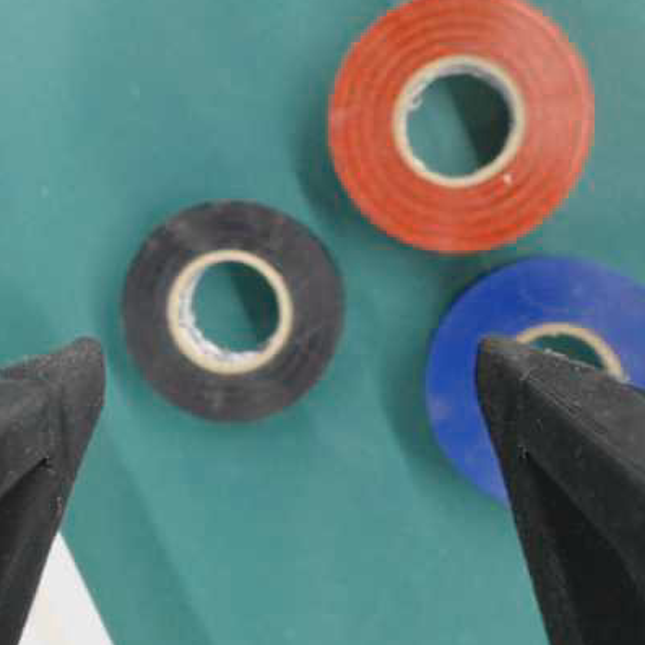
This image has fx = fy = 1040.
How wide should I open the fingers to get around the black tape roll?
Approximately 68 mm.
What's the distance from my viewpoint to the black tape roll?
Approximately 319 mm.
